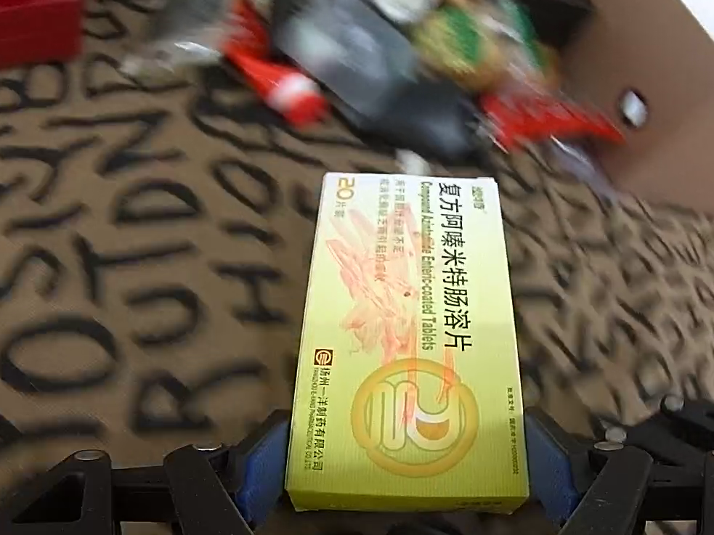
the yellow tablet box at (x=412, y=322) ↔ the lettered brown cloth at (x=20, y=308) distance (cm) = 12.6
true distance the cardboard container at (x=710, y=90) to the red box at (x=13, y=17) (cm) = 35.7
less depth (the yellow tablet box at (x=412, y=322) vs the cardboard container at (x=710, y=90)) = yellow tablet box
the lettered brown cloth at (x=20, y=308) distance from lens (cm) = 14.2
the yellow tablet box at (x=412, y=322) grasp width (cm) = 6.1
